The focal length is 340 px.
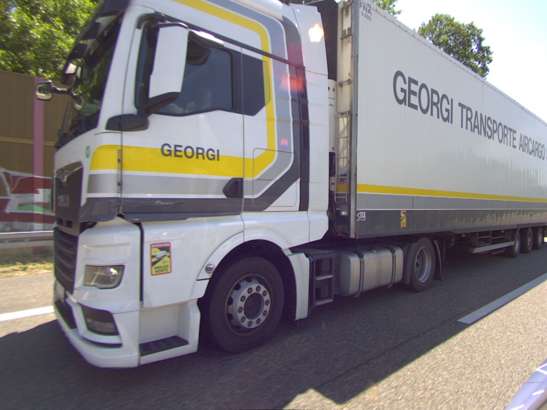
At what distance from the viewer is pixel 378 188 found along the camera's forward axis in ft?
15.2

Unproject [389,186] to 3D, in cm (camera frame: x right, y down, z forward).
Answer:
(163, -26, 477)

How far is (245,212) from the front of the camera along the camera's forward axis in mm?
3278

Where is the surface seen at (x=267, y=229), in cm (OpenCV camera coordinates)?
(-6, 25, 349)

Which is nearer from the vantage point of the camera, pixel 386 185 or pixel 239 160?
pixel 239 160

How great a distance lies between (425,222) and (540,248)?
8.01m

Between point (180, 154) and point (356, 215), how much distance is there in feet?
8.65

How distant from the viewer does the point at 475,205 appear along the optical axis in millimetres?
6899

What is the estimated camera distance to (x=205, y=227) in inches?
120

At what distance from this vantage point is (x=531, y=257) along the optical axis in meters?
8.85

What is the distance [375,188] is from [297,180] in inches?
55.3

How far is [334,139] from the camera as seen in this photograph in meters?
4.21

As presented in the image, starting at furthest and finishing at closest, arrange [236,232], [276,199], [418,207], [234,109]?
1. [418,207]
2. [276,199]
3. [236,232]
4. [234,109]

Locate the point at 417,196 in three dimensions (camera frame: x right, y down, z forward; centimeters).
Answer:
(225, -13, 529)

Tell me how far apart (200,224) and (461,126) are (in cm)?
564

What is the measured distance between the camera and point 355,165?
4.69 m

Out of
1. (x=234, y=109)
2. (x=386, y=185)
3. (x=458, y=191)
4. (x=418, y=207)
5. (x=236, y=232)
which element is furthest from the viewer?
(x=458, y=191)

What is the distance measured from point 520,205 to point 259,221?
8.50 meters

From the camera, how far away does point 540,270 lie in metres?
7.38

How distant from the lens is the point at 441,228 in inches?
231

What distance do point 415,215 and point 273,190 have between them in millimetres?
2872

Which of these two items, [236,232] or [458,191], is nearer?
[236,232]

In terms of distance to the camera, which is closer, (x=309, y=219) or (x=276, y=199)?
(x=276, y=199)
